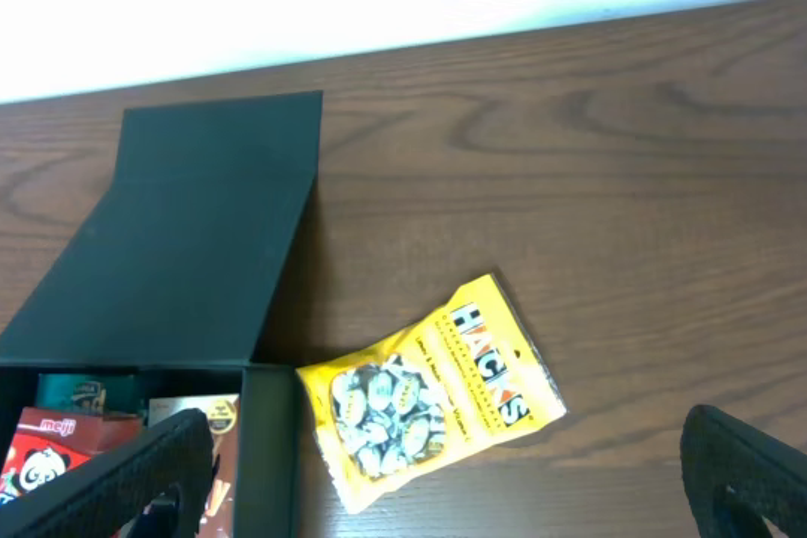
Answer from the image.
1. To stop the Hello Panda packet at pixel (446, 390) from being pushed sideways into the red packet at pixel (60, 438), which side of the Hello Panda packet at pixel (446, 390) should a stopper go on, right or left, as the camera sees it?
left
2. To grab the red packet at pixel (60, 438) from the side while staying clear of the Hello Panda packet at pixel (446, 390), approach from its left or right side, camera's view?
left
